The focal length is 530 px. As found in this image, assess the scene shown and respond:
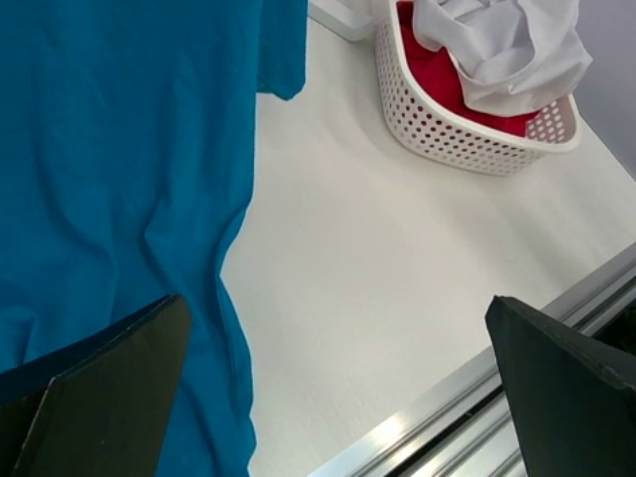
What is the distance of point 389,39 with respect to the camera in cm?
57.6

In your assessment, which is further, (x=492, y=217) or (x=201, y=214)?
(x=492, y=217)

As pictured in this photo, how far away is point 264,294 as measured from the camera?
0.44 metres

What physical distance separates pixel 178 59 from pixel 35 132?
9.5 centimetres

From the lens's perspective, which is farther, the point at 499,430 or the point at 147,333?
the point at 499,430

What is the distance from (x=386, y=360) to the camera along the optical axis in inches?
17.63

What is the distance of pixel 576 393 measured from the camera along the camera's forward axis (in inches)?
3.72

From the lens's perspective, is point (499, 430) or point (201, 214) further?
point (499, 430)

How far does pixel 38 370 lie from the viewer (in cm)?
9.4

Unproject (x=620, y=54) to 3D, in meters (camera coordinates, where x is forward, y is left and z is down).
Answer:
(0.775, -0.464, -0.283)

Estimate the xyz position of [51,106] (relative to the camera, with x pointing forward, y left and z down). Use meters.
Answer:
(0.314, 0.155, -0.077)

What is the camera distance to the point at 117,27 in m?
0.30

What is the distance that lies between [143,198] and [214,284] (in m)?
0.08

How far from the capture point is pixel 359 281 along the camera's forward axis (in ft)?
1.57

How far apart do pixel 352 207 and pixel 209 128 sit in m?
0.20

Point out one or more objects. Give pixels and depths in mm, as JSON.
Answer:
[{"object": "t-shirt", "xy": [65, 118], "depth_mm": 321}]

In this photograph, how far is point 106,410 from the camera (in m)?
0.10

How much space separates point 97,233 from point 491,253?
391 millimetres
